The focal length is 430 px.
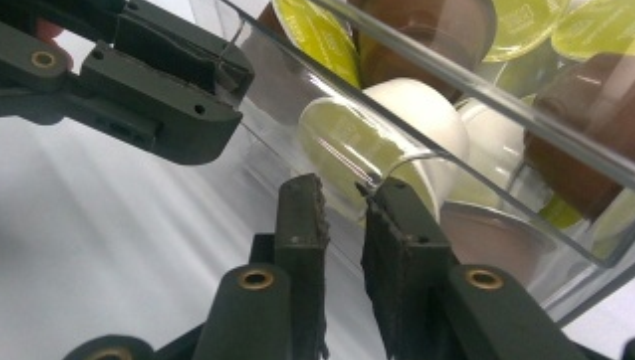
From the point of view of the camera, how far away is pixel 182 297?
184mm

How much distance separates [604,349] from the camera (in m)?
0.167

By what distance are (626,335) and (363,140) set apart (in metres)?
0.146

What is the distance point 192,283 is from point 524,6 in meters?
0.168

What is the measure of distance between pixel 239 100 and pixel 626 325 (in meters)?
0.171

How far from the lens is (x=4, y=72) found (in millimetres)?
93

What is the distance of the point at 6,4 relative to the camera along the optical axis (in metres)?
0.123

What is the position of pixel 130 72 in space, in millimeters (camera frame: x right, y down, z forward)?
(-47, -27, 107)

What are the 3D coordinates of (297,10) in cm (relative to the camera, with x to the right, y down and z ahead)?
(-0.7, -5.5, 14.0)

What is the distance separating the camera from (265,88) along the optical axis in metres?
0.125

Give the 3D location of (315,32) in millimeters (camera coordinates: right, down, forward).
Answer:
(-1, -47, 140)

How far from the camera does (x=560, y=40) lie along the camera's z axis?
145 mm

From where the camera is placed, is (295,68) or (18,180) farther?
(18,180)

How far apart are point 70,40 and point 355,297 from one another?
0.242m

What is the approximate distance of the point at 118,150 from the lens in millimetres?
234

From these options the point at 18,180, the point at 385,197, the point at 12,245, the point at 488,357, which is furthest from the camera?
the point at 18,180

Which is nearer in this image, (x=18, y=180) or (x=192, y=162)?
(x=192, y=162)

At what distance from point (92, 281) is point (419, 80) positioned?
0.163 meters

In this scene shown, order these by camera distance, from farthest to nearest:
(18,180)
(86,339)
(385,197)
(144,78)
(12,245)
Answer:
1. (18,180)
2. (12,245)
3. (86,339)
4. (144,78)
5. (385,197)

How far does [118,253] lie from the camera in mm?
197

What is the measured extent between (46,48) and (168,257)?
117mm

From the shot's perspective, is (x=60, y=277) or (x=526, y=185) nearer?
(x=526, y=185)

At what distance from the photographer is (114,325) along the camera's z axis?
0.582 feet
